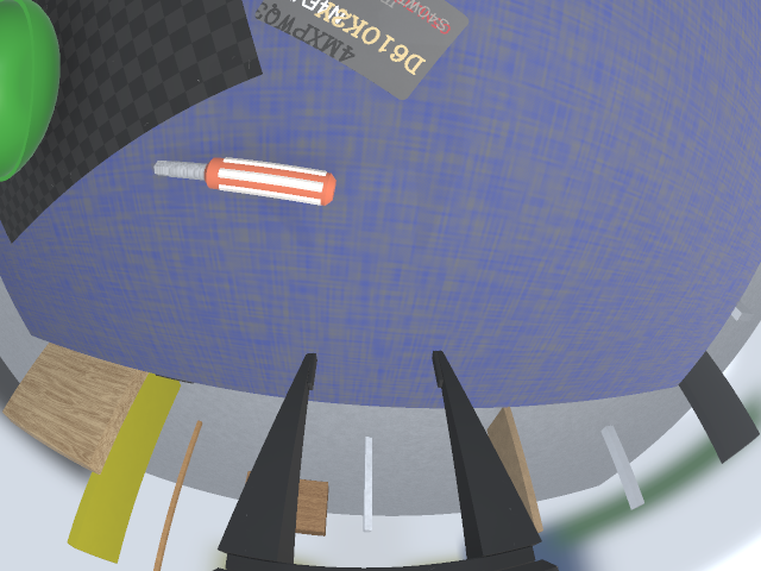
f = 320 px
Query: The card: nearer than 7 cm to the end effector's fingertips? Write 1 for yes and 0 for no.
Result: 0
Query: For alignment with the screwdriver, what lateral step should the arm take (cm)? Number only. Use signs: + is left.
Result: 5.4
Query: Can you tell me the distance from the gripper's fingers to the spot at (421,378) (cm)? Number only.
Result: 11.2
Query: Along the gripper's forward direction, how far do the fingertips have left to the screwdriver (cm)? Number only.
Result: 3.8
